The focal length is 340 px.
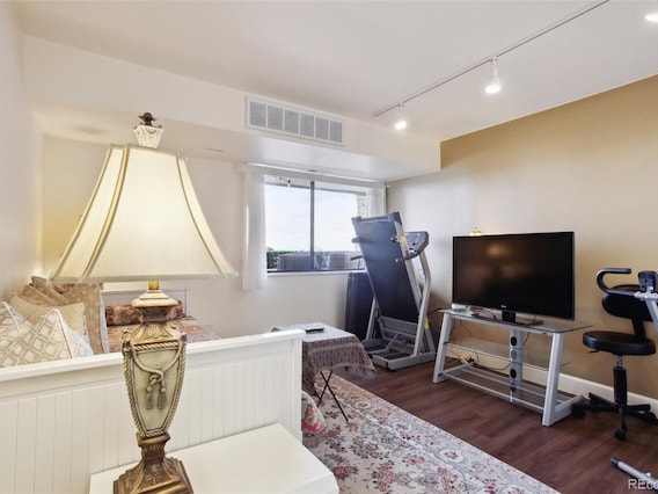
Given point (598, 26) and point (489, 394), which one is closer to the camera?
point (598, 26)

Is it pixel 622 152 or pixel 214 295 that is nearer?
pixel 622 152

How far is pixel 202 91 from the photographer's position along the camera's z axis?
8.89 ft

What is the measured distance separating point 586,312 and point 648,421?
33.6 inches

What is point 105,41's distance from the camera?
86.9 inches

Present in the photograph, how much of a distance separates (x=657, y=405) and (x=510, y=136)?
8.53 feet

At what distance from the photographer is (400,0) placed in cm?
184

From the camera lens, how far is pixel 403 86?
281cm

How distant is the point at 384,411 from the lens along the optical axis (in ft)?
8.81

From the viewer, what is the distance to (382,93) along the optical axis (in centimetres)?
292

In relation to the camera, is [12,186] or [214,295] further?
[214,295]

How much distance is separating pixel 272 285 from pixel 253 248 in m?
0.55

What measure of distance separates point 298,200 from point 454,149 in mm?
2043

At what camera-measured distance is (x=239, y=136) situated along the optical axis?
2963 millimetres

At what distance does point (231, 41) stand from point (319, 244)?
9.33ft

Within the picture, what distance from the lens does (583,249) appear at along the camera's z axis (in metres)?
2.97

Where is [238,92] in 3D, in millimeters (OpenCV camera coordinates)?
(-761, -1295, 2859)

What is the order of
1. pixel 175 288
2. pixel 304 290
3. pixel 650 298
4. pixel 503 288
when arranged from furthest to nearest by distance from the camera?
pixel 304 290 > pixel 175 288 > pixel 503 288 > pixel 650 298

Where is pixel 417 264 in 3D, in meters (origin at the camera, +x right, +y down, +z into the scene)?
(1.16, 0.23, 4.46)

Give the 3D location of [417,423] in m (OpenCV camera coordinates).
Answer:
(0.65, 1.30, 2.50)

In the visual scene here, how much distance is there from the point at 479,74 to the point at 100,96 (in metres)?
2.75

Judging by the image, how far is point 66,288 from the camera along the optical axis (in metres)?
2.26

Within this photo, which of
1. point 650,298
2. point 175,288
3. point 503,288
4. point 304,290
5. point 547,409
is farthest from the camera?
point 304,290
